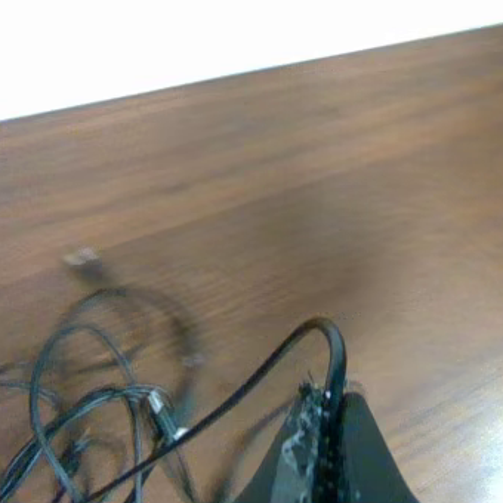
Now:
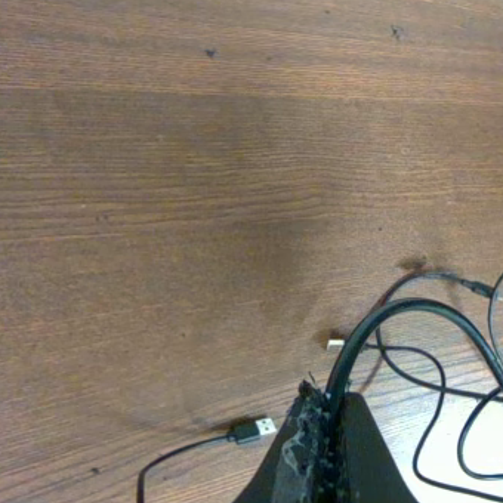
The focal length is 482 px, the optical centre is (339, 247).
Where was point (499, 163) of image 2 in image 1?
[461, 187]
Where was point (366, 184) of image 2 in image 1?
[344, 249]
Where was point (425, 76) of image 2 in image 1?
[366, 138]
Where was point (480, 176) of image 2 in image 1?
[447, 205]
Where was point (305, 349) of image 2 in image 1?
hidden
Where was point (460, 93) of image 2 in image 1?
[404, 141]
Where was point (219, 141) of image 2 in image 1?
[204, 259]
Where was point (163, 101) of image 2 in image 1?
[147, 242]
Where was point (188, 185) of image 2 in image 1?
[189, 306]
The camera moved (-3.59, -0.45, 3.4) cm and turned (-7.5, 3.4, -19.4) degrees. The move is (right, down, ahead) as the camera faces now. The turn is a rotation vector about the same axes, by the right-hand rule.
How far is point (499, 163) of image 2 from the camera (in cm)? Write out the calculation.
In image 1: (461, 187)
Lens distortion: small
Without the rotation = (461, 187) rotated by (7.5, -3.4, 19.4) degrees = (457, 164)
Disparity in x = 457 - 499 = -42 px
Pixels from centre = 457 - 339 = 118 px
Depth = (focal length × move right - pixels from centre × move ahead) / disparity = (482 × (-3.59) - 118 × 3.4) / (-42) = (-1730.38 - 401.2) / (-42) = -2131.58 / (-42) = 50.8 cm
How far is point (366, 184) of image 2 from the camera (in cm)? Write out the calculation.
In image 1: (344, 249)
Lens distortion: small
Without the rotation = (344, 249) rotated by (7.5, -3.4, 19.4) degrees = (326, 183)
Disparity in x = 326 - 366 = -40 px
Pixels from centre = 326 - 339 = -13 px
Depth = (focal length × move right - pixels from centre × move ahead) / disparity = (482 × (-3.59) - (-13) × 3.4) / (-40) = (-1730.38 - (-44.2)) / (-40) = -1686.18 / (-40) = 42.2 cm
